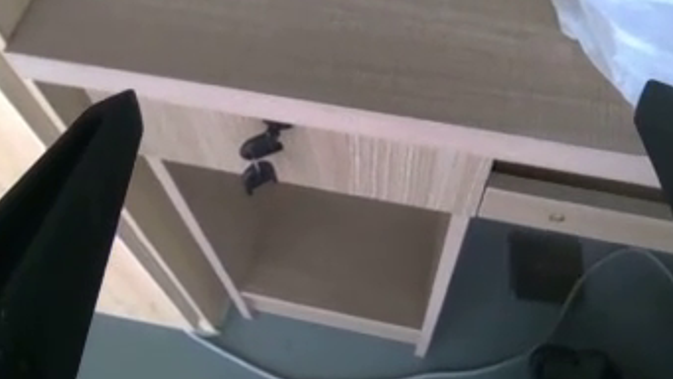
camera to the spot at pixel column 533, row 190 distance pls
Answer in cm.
Maybe 47.4 centimetres.
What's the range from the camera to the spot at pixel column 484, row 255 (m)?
The camera is 1.105 metres from the spot at pixel column 484, row 255.
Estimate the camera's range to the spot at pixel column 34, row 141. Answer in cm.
Around 49.6 centimetres.
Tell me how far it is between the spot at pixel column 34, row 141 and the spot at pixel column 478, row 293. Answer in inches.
I'd say 30.7 inches.
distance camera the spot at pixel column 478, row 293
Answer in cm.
Somewhere near 108.1 centimetres.
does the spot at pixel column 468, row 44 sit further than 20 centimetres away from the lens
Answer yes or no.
yes
